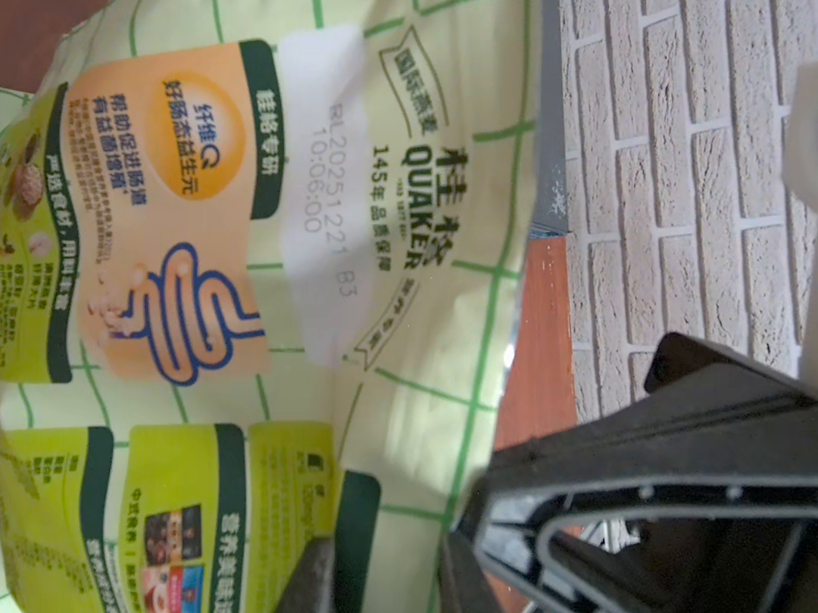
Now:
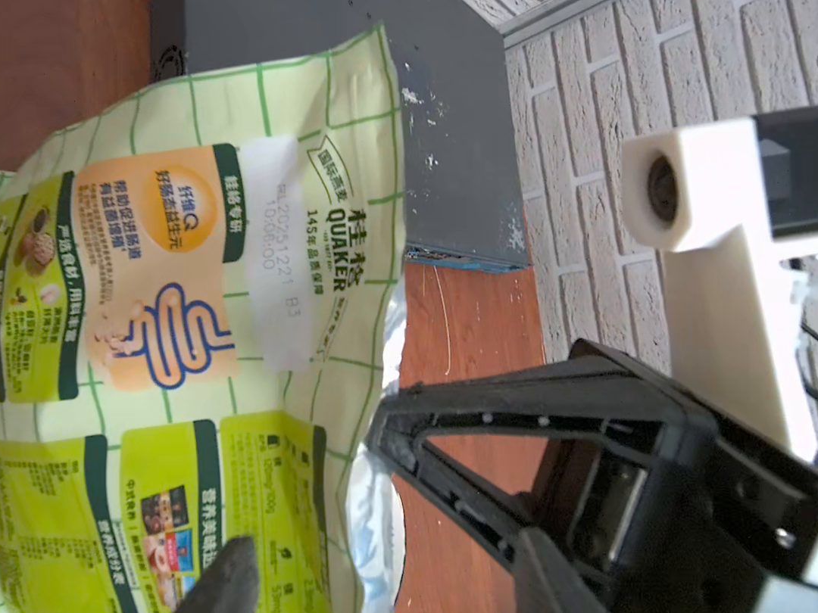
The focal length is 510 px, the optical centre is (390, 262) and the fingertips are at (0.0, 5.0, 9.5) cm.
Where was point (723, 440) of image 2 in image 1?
out of view
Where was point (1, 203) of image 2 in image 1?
[12, 129]
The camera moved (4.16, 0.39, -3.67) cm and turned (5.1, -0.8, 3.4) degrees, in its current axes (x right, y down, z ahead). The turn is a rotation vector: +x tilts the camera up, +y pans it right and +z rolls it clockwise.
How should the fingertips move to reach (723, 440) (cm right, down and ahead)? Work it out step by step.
In image 1: out of view, so can't triangulate
Estimated depth ≈ 13.8 cm
Right of the camera ≈ 9.0 cm
Down from the camera ≈ 4.5 cm
From the fingertips = (right, down, depth) − fingertips = (9.0, 4.5, 13.8) − (0.0, 5.0, 9.5) = (9.0, -0.5, 4.3) cm
If I closed now, would that point be between the fingertips? no
